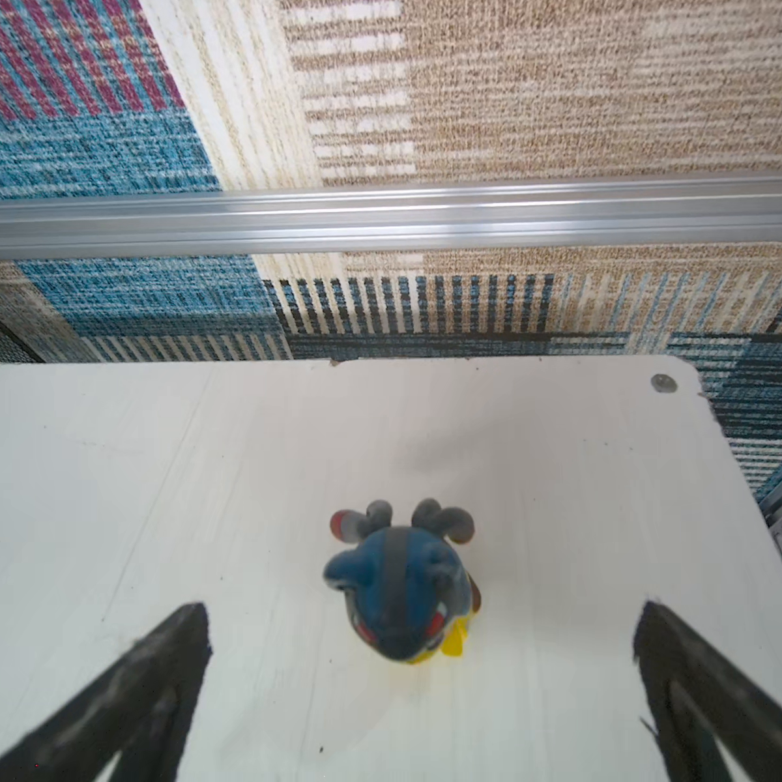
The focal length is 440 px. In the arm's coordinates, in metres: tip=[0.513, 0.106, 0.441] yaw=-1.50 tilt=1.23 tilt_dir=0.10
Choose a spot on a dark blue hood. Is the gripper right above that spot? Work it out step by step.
Dark blue hood: at (399, 594)
Going straight down, the gripper lands at: (436, 708)
Gap right in the image ≈ -0.006 m
Gap up in the image ≈ 0.013 m
Image right, in the arm's axes = (cos(yaw), sin(yaw)) = (cos(-1.50), sin(-1.50)) = (0.071, -0.997)
Image up, in the arm's axes = (-sin(yaw), cos(yaw)) = (0.997, 0.071)
Move = gap right × image right + gap up × image up = -0.006 × (0.071, -0.997) + 0.013 × (0.997, 0.071) = (0.013, 0.007) m
Goal = tip + move = (0.513, 0.106) + (0.013, 0.007) = (0.526, 0.113) m
Distance to move = √(0.013² + 0.007²) = 0.015 m
Lined up (within 0.02 m)? 0.015 < 0.02, so yes
